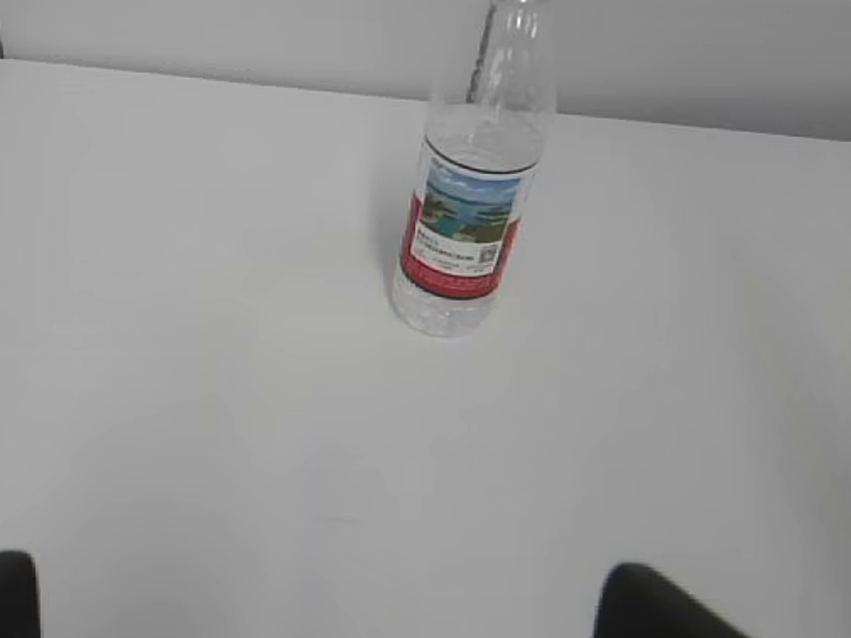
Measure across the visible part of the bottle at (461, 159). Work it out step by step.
Physical span ≈ 5.8 cm
Edge pixels: (422, 148), (531, 179)
Apparent span = √((531 - 422)² + (179 - 148)²) = 113 px
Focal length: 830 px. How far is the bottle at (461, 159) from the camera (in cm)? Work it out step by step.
Depth = focal length · physical span / apparent span = 830 · 5.8 / 113 = 42.6 cm
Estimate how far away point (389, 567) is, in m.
0.398
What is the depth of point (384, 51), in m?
0.705
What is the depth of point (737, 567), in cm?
41.2
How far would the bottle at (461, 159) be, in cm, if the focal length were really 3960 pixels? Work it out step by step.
Depth = focal length · physical span / apparent span = 3960 · 5.8 / 113 = 203.3 cm
